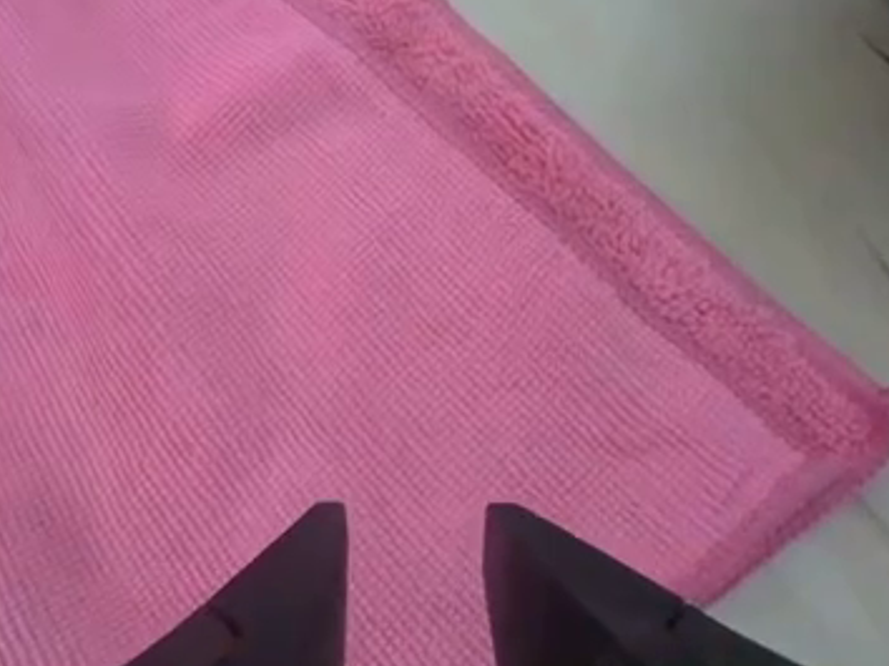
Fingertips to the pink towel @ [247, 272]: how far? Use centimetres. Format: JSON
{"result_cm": 8.9}
